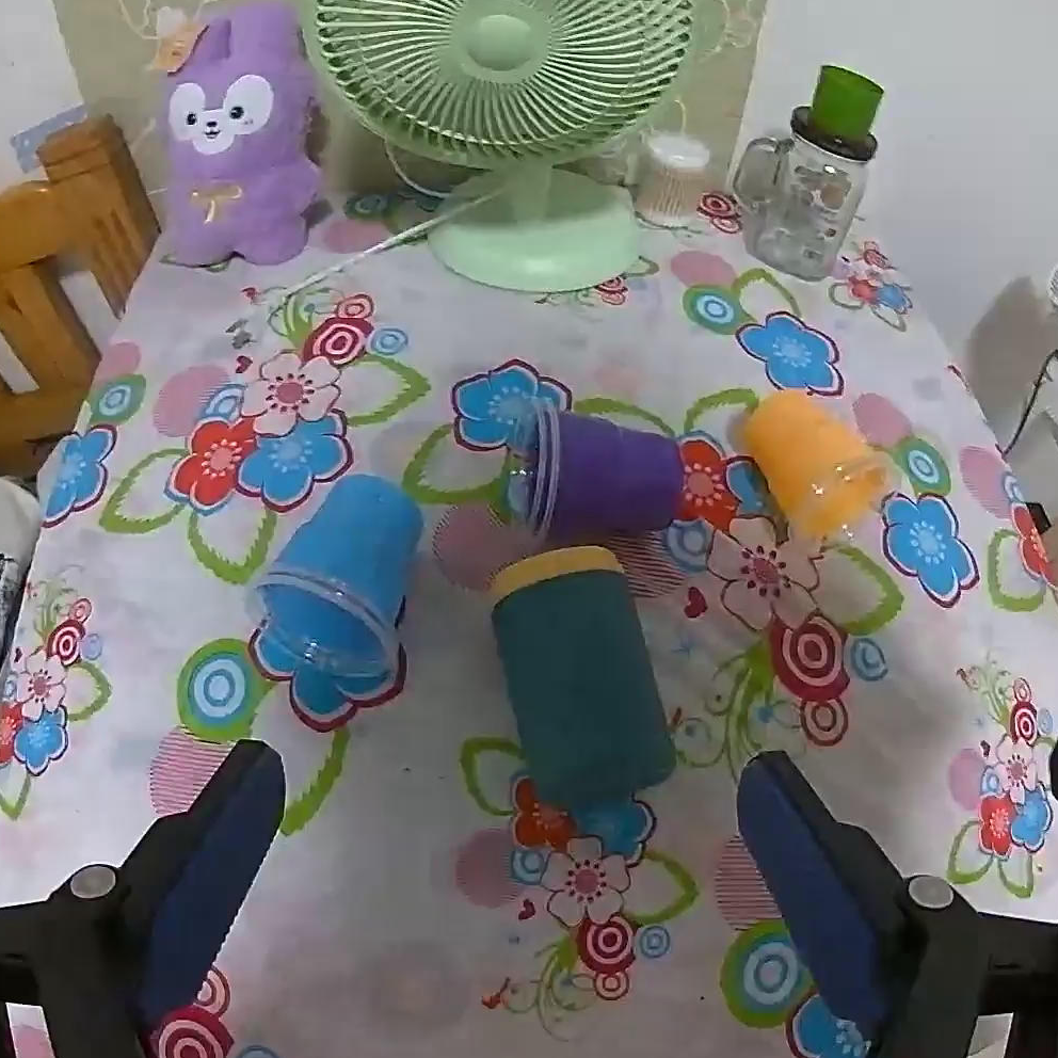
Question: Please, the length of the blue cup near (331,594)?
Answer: The object referred to as the blue cup near (331,594) is roughly 4.0 in long.

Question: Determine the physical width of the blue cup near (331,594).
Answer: Edge to edge, the blue cup near (331,594) spans 2.5 in.

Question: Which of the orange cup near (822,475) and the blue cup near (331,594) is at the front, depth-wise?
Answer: When the orange cup near (822,475) and the blue cup near (331,594) are compared by distance to the camera, the closer is the blue cup.

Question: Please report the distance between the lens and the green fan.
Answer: Looking through the camera, the green fan is about 9.3 in away.

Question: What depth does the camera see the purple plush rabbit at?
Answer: Along the camera's viewing axis, the purple plush rabbit is 14.8 in out.

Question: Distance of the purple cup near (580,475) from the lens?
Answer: The purple cup near (580,475) has a depth from the camera of 12.3 in.

